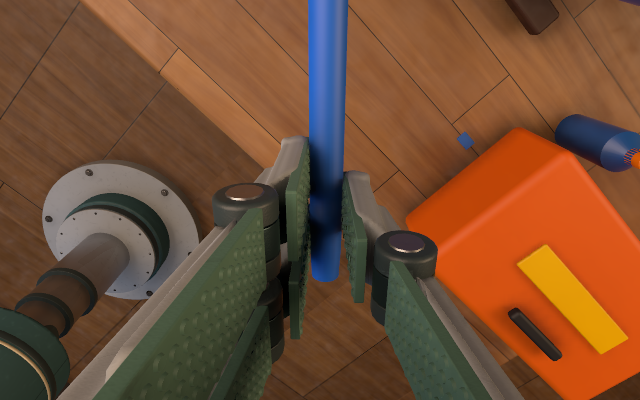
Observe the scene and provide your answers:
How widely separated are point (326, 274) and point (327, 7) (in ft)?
0.40

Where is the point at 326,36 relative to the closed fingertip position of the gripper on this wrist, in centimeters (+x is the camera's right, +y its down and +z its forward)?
(0.0, -7.1, -2.2)

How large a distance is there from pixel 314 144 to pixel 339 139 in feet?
0.04

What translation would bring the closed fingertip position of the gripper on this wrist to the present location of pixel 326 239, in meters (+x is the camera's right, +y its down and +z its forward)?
(0.000, 0.012, 0.013)

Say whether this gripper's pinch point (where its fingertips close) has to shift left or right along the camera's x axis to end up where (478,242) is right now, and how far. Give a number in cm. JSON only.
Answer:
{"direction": "right", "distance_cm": 19.7}

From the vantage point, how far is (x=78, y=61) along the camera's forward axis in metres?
1.23

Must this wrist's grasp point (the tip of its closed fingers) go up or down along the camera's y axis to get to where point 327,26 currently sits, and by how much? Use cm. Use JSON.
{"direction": "up", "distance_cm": 7.4}

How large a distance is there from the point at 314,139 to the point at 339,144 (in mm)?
11

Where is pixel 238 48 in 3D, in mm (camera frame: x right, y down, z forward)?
(-111, -207, 536)

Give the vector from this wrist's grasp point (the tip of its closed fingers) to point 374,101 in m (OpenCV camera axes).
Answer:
(0.075, -0.148, 0.387)

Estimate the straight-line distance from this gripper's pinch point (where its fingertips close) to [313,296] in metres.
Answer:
1.46

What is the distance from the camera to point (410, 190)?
0.62m

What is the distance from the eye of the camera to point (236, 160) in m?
1.35

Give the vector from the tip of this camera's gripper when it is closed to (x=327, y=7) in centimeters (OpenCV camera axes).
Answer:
(0.0, -8.0, -2.6)

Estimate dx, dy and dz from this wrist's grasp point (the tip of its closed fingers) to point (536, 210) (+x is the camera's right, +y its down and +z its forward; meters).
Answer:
(0.260, 0.006, 0.300)

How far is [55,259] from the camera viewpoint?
4.988 feet

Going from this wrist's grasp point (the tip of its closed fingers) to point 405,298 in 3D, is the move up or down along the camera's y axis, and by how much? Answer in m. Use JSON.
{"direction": "down", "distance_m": 0.020}

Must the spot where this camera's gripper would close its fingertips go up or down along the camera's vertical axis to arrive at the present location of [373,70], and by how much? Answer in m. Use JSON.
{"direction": "up", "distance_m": 0.187}

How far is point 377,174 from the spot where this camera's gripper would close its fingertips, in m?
0.44

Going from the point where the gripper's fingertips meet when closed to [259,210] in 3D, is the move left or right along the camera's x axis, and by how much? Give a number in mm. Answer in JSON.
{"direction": "left", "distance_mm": 20}
